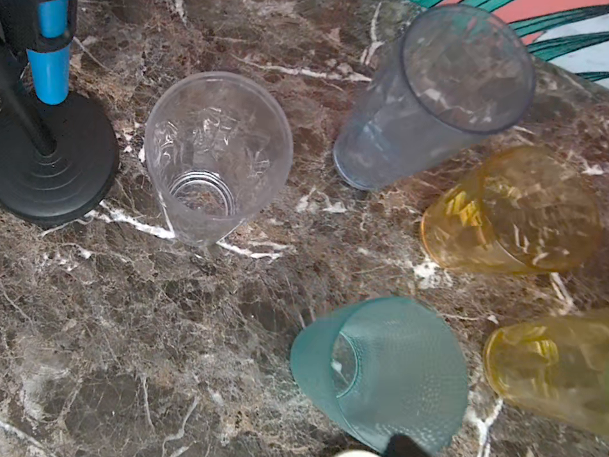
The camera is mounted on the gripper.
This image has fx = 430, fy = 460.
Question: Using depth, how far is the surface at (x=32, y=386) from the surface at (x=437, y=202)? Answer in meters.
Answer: 0.356 meters

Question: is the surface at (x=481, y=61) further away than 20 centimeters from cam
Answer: yes

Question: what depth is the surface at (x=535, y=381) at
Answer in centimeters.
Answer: 36.3 centimeters

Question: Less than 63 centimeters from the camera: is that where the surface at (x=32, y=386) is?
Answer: yes

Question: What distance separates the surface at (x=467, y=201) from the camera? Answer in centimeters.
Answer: 35.2 centimeters

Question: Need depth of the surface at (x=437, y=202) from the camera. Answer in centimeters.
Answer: 40.5 centimeters

